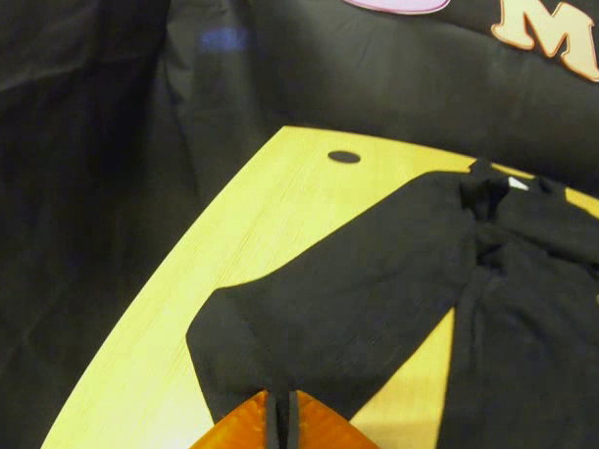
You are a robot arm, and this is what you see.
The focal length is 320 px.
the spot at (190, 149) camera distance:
75.7 cm
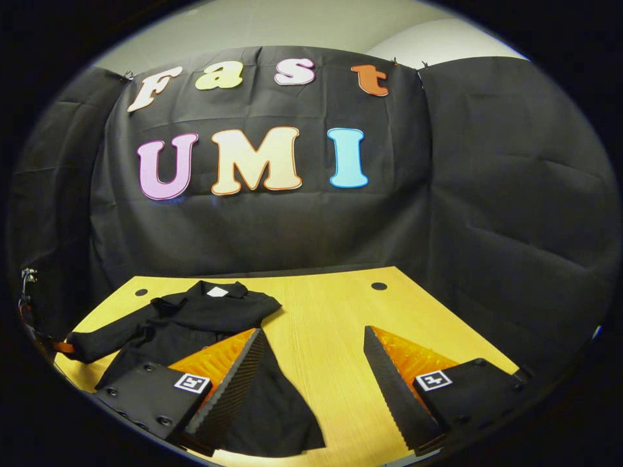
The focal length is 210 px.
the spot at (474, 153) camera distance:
63.6 cm
